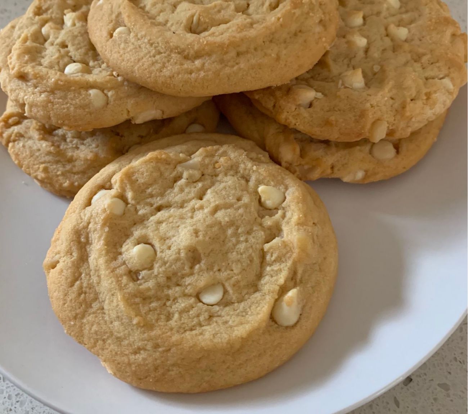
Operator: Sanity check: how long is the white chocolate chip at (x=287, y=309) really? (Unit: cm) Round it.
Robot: 1 cm
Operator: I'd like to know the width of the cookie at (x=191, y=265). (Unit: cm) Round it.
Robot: 8 cm
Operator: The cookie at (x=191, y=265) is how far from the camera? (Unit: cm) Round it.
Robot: 20 cm
